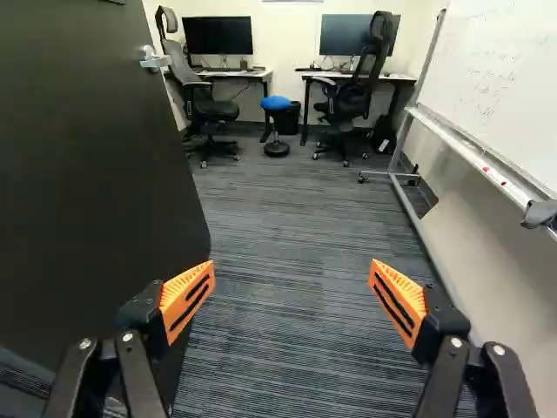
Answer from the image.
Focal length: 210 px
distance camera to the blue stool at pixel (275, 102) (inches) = 81.8
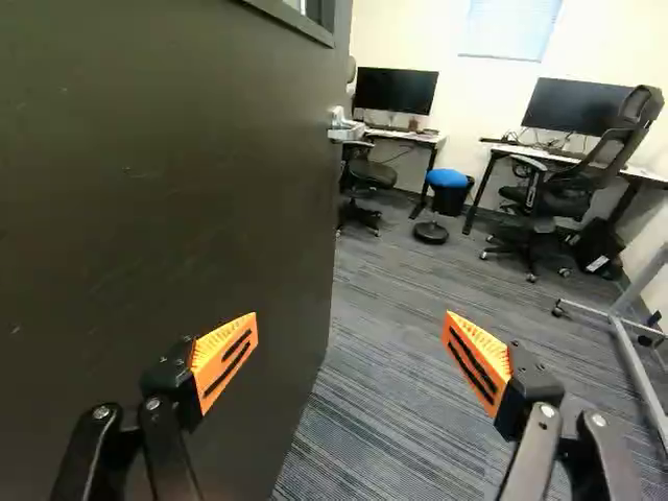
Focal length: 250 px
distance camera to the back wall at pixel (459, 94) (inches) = 94.4
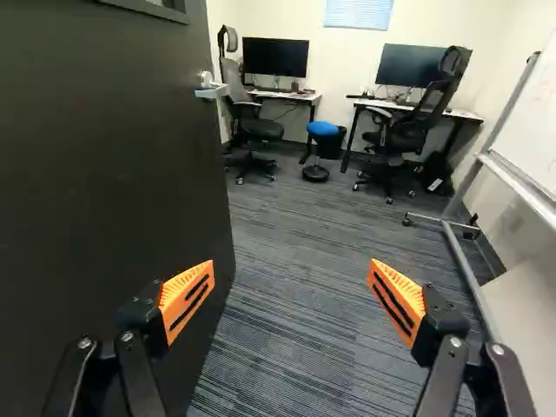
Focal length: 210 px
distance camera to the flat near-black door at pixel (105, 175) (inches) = 12.3
